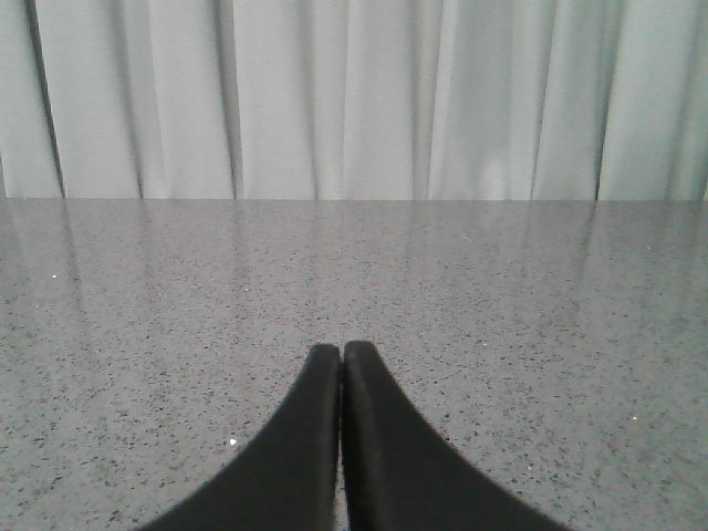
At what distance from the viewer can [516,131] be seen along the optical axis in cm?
75.7

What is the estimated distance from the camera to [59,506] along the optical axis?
0.253 m

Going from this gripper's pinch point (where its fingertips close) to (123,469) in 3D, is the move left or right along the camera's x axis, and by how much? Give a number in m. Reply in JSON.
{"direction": "left", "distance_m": 0.109}

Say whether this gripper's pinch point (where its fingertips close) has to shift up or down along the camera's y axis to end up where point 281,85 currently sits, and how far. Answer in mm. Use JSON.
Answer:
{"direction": "up", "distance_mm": 236}

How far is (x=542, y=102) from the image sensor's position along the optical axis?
28.74 inches

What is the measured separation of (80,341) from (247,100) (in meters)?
0.423

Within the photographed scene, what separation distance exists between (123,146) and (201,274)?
1.103 ft

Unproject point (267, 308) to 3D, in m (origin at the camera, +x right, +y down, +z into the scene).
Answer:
(-0.061, 0.055, 0.448)

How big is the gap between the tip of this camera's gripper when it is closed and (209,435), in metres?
0.208

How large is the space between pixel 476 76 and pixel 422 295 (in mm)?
378

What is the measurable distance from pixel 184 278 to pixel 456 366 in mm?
269

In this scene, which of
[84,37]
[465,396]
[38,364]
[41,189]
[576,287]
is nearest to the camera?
[465,396]

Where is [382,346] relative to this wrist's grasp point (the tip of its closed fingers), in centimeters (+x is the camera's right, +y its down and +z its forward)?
(2.9, 4.5, 26.9)

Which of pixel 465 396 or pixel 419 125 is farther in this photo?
pixel 419 125

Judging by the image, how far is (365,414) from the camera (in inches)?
3.42

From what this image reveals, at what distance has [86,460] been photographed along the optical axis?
0.924 ft

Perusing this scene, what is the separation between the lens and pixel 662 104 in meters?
0.722

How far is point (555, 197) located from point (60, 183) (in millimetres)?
697

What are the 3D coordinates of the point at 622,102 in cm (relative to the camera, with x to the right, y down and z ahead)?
(37.0, -18.3, 72.8)

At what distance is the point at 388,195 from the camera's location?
2.533 feet

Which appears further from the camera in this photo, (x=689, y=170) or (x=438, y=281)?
(x=689, y=170)

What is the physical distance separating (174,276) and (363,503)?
1.537 ft

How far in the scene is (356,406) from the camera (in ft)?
0.297

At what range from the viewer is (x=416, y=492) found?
65 mm

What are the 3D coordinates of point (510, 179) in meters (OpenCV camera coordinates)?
(0.239, -0.087, 0.776)

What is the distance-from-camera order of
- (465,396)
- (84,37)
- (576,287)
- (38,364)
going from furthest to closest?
(84,37) > (576,287) > (38,364) > (465,396)

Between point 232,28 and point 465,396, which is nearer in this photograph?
point 465,396
